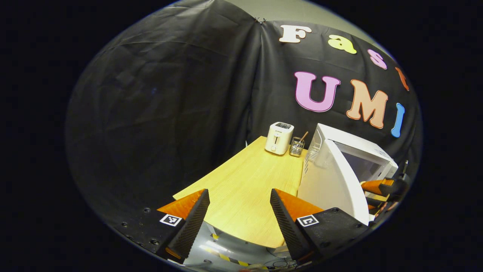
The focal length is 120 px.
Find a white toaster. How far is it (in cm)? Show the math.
Location: (279, 138)
Endpoints: (267, 135), (290, 141)
Span in the image = √((290 - 267)² + (141 - 135)²) = 24 px
True span ≈ 12.6 cm
Distance = focal length × true span / span in the image = 120 × 12.6 / 24 = 63.0 cm
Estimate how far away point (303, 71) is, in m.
0.613
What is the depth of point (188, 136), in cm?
51.9
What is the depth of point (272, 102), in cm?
80.5
